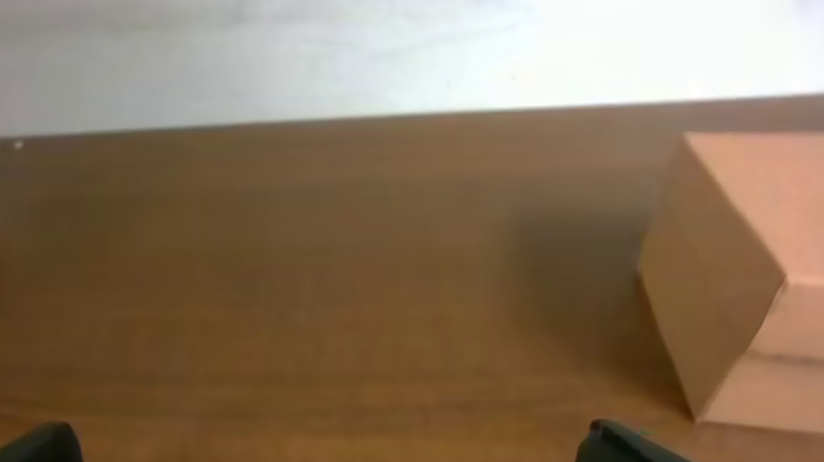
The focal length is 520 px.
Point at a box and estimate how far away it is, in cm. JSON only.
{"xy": [742, 247], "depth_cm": 23.4}
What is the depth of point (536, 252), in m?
0.387
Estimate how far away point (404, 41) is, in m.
0.555
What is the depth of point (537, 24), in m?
0.533
